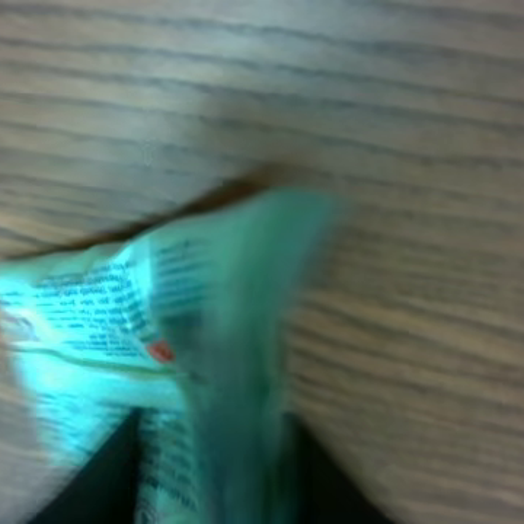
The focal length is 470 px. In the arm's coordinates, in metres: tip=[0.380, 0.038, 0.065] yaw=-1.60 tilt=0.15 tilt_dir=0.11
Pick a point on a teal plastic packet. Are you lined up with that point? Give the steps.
Teal plastic packet: pixel (143, 326)
Where the gripper would land: (222, 332)
Offset right in the image ≈ -0.024 m
Offset up in the image ≈ 0.000 m
Image right, in the arm's axes = (cos(yaw), sin(yaw)) = (cos(-1.60), sin(-1.60)) = (-0.029, -1.000)
Image up, in the arm's axes = (-sin(yaw), cos(yaw)) = (1.000, -0.029)
Move = offset right × image right + offset up × image up = -0.024 × (-0.029, -1.000) + 0.000 × (1.000, -0.029) = (0.001, 0.024) m
New position = tip + move = (0.380, 0.038) + (0.001, 0.024) = (0.381, 0.062) m
Length of the move = √(0.001² + 0.024²) = 0.024 m
Lined up (within 0.02 m)? 0.024 ≥ 0.02, so no
